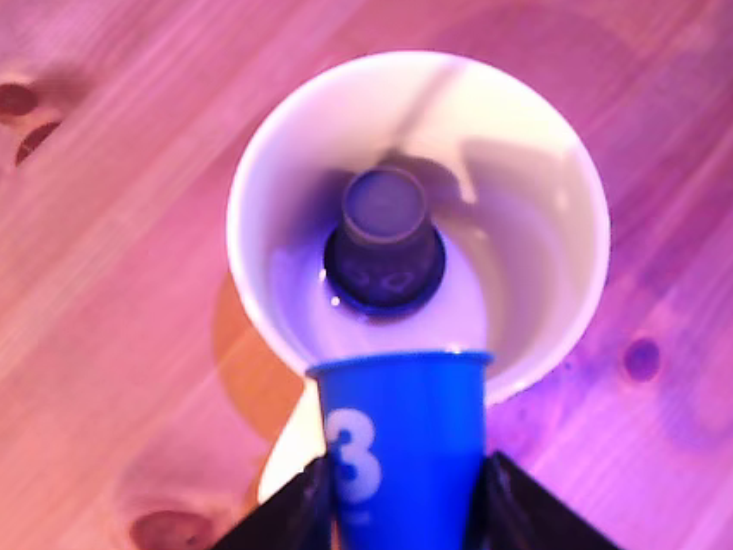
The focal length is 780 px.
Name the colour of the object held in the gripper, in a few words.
Bright blue

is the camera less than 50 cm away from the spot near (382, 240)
yes

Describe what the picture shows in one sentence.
A gripper holds a small blue cup marked with a white 3 over a white mug that has a dark object inside, on a wooden surface.

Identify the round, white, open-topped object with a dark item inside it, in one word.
Mug

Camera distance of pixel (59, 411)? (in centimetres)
about 22.8 cm

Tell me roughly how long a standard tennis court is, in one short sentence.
A standard tennis court is about 23.8 metres long.

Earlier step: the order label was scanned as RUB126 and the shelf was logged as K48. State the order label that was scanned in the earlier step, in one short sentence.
The order label was scanned as RUB126.

